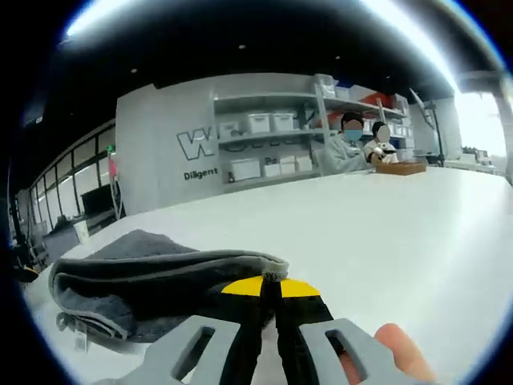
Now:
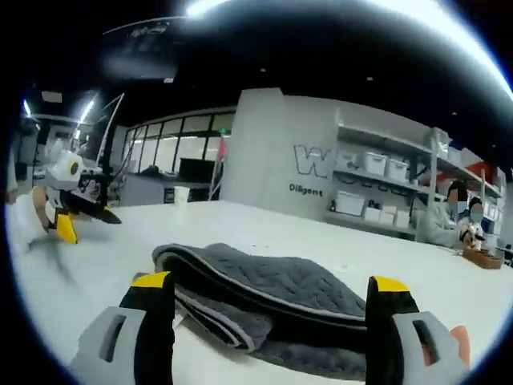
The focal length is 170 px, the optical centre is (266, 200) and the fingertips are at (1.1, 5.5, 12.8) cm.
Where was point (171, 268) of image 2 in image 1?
[65, 289]
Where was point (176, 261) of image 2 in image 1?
[64, 282]
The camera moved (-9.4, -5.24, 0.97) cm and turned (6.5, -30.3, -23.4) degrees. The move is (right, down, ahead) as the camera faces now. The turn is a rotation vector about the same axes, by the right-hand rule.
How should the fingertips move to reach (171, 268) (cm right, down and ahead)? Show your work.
Match in image 1: (65, 289)
Lens distortion: too large to triangulate
Depth by eye: about 16.4 cm
Right of the camera: about -10.9 cm
Down from the camera: about 8.0 cm
From the fingertips = (right, down, depth) - fingertips = (-10.9, 8.0, 16.4) - (1.1, 5.5, 12.8) = (-12.0, 2.5, 3.6) cm
Between the fingers? no
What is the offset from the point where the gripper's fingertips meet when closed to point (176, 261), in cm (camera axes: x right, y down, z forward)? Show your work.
Match in image 1: (64, 282)
Lens distortion: too large to triangulate
Depth by eye: about 16.3 cm
Right of the camera: about -10.0 cm
Down from the camera: about 6.9 cm
From the fingertips = (right, down, depth) - fingertips = (-10.0, 6.9, 16.3) - (1.1, 5.5, 12.8) = (-11.1, 1.4, 3.5) cm
Between the fingers? no
